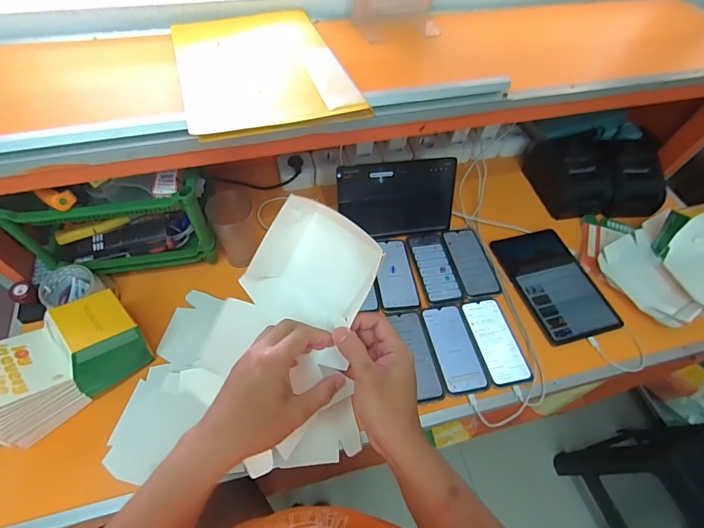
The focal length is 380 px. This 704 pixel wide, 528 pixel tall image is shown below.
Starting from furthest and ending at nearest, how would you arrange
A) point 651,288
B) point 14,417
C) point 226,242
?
point 651,288 → point 226,242 → point 14,417

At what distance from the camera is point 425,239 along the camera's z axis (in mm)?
844

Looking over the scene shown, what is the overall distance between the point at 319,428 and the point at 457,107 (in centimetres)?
55.3

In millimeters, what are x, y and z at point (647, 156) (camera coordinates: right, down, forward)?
(712, -258, 964)

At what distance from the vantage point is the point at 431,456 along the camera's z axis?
1.116 feet

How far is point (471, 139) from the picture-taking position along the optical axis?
0.975 metres

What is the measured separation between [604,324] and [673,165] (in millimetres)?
494

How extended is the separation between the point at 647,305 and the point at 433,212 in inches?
18.81

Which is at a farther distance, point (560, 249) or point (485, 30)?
point (560, 249)

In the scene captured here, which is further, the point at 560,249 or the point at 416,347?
the point at 560,249

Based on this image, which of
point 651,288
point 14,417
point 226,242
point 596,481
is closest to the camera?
point 14,417

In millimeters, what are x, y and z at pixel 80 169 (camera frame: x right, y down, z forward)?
(-371, -129, 508)

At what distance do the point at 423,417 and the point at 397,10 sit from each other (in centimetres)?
75.3

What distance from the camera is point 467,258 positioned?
82.9 cm

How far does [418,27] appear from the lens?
744 mm

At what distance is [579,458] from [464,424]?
57.2 centimetres

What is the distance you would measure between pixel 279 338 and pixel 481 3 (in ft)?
2.735

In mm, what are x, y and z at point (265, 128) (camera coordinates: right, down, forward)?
(-118, -183, 516)

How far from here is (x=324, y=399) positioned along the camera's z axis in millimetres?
353

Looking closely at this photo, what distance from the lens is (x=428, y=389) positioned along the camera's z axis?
0.665 metres

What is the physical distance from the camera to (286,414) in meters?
0.329

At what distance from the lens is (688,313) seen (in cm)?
76.8

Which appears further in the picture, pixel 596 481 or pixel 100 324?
pixel 596 481
